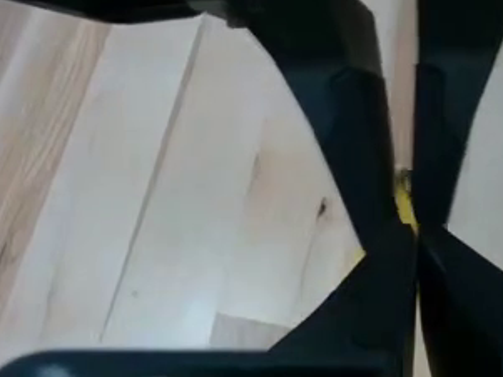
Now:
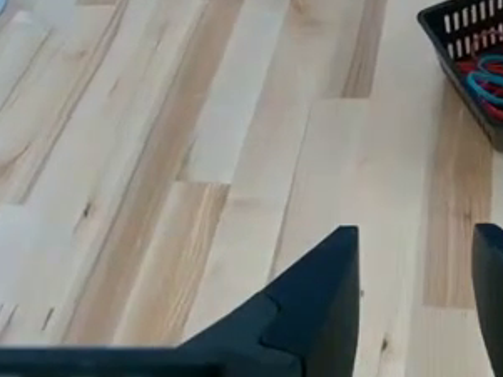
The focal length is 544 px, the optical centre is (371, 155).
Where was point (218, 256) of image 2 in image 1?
[104, 81]
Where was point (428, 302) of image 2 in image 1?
hidden
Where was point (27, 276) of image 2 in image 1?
out of view
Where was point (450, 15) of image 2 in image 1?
out of view
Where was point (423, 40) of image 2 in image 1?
out of view
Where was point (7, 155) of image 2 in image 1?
out of view
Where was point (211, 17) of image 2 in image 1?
out of view
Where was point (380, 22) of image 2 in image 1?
out of view
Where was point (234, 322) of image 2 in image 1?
on the gripper
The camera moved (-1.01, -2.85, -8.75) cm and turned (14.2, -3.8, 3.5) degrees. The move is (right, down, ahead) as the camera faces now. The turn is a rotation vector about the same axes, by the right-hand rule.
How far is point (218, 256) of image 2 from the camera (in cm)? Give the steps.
Same point in image 1: (104, 81)
Lens distortion: small
Without the rotation = (104, 81) rotated by (-14.2, 3.8, -3.5) degrees = (148, 232)
Shift in x = 148 - 218 = -70 px
Pixels from centre = 148 - 371 = -223 px
Depth = (focal length × move right - pixels from centre × move ahead) / shift = (544 × (-1.01) - (-223) × (-8.75)) / (-70) = (-549.44 - 1951.25) / (-70) = -2500.69 / (-70) = 35.7 cm
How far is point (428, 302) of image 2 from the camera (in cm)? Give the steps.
Same point in image 1: hidden, so can't triangulate
Estimated depth ≈ 31.4 cm
